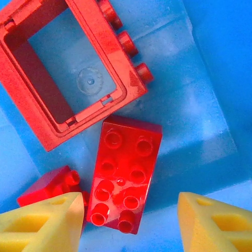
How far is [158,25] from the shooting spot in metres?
0.109

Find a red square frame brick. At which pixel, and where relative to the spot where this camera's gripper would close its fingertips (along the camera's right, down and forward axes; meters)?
(64,67), offset (-0.038, -0.069, 0.027)

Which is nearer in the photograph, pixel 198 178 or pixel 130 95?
pixel 130 95

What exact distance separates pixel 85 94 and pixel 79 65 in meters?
0.017

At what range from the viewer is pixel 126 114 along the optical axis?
0.402 ft

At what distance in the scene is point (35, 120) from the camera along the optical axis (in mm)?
97

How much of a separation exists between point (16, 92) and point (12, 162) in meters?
0.051

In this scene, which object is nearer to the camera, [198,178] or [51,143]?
[51,143]

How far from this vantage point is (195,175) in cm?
12.6

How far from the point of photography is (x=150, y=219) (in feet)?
0.459

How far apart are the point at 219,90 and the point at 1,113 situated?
130mm

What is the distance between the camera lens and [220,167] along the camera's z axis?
0.122 metres

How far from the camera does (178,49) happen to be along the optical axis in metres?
0.111

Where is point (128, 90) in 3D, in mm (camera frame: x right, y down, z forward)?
(1, -15, 89)

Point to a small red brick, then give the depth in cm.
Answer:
[53,185], 11.5 cm

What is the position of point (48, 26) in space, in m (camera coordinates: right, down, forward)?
(-0.044, -0.056, 0.116)

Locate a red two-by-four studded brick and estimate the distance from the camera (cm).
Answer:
(124, 173), 10.9 cm

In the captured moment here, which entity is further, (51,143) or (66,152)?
(66,152)

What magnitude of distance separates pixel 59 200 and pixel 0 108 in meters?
0.084

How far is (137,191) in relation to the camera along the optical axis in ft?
0.361
